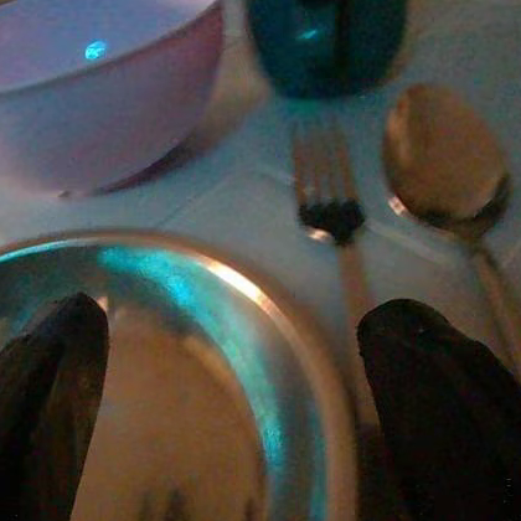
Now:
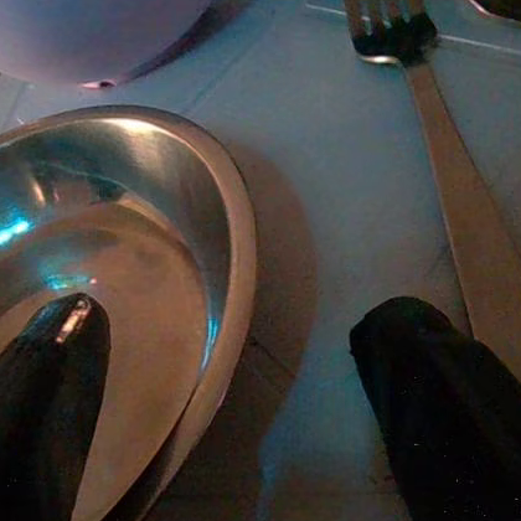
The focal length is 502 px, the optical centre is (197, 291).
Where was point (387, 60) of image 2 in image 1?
[323, 234]
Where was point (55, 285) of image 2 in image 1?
hidden
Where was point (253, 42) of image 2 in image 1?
[213, 187]
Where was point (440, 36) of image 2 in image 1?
[367, 225]
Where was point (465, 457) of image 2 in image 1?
on the gripper
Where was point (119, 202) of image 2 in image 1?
hidden
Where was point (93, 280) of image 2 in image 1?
hidden
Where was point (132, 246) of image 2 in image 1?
hidden
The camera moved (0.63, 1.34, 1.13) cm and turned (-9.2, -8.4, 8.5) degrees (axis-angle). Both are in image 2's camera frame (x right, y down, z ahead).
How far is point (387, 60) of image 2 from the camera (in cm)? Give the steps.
Match in image 1: (323, 234)
Lens distortion: small
Corrected for the turn = (323, 234) rotated by (9.2, 8.4, -8.5) degrees = (394, 120)
Disparity in y = 120 - 60 = 60 px
Pixels from centre = 120 - 291 = -171 px
Depth = (focal length * move down - pixels from centre * move ahead) / disparity = (502 * 1.34 - (-171) * 1.13) / 60 = (672.68 - (-193.23)) / 60 = 865.91 / 60 = 14.4 cm
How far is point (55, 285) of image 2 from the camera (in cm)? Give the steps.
Match in image 1: hidden, so can't triangulate
Depth: about 16.6 cm
